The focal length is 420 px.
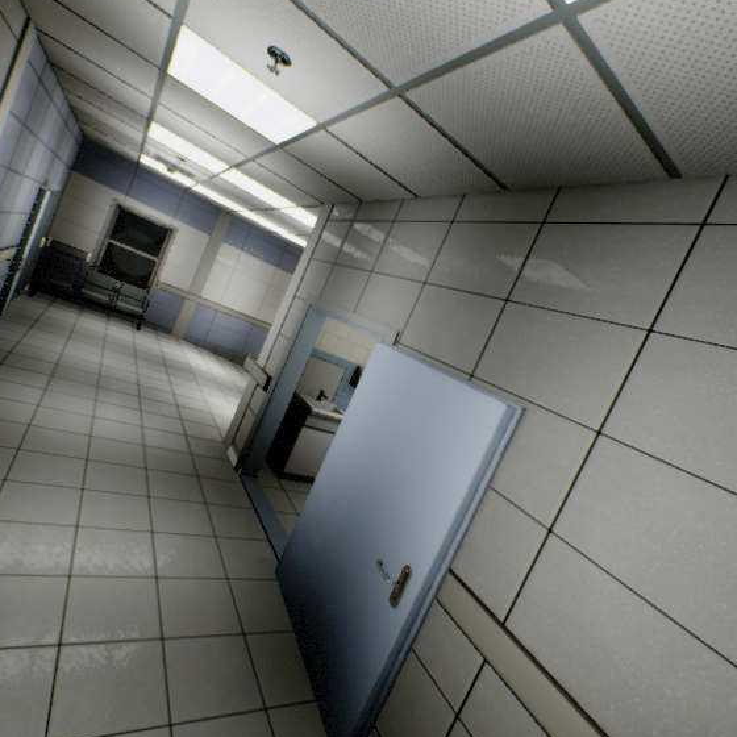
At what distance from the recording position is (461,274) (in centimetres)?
286

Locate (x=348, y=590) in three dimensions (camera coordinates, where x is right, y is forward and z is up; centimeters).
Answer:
(-12, 254, -133)

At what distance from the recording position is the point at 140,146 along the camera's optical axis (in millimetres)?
6758

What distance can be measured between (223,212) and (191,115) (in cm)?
646

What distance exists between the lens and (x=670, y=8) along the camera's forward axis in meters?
1.18

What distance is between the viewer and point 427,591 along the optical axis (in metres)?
2.10

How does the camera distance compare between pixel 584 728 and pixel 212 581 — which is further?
pixel 212 581

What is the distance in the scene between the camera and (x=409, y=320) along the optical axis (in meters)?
3.16

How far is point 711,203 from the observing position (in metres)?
1.76

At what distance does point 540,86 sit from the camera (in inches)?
66.6

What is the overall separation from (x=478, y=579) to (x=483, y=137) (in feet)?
7.48

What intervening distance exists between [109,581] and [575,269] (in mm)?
3320

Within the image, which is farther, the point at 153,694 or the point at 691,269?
the point at 153,694

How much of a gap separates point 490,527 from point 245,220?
9.85 metres

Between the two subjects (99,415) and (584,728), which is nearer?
(584,728)

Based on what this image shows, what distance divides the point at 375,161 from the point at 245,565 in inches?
130

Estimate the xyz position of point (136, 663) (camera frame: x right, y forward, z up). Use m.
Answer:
(-1.23, 2.25, -1.56)

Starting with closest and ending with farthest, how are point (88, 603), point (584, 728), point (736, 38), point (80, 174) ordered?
point (736, 38)
point (584, 728)
point (88, 603)
point (80, 174)

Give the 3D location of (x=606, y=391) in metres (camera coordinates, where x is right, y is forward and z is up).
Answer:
(1.06, 1.88, -0.10)

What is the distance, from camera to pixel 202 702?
2205mm

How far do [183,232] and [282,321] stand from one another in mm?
6322

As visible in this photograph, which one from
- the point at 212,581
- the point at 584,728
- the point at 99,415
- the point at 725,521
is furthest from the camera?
the point at 99,415

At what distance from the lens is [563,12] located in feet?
4.43
